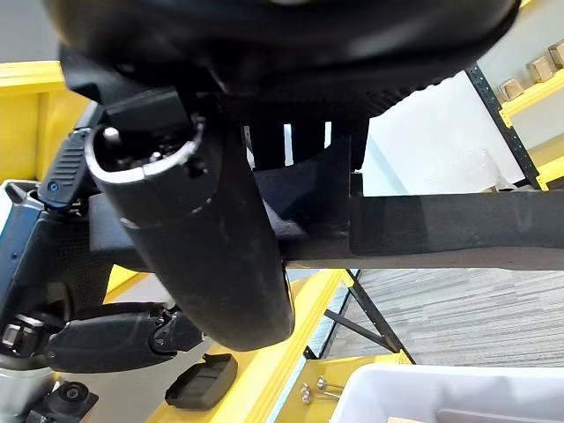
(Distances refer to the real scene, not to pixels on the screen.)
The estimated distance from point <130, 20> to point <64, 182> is 16 centimetres.
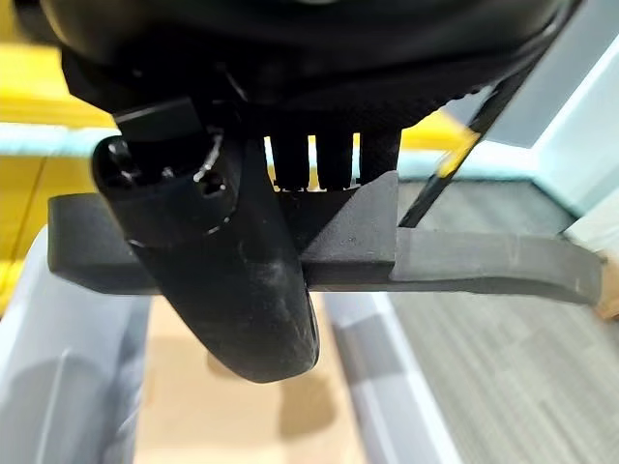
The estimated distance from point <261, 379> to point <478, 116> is 64 centimetres.
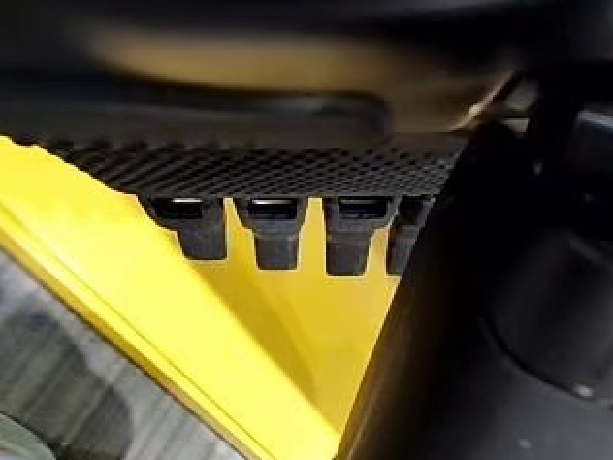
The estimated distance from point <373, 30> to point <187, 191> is 5 centimetres.
